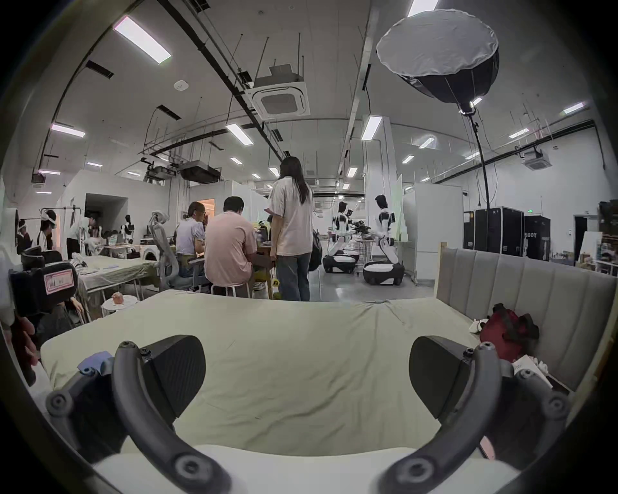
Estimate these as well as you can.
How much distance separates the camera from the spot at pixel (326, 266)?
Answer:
Relative to the camera, the spot at pixel (326, 266) sits at a depth of 3.8 metres.
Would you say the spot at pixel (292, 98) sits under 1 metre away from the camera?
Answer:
no
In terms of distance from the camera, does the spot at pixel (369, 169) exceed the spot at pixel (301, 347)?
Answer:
yes
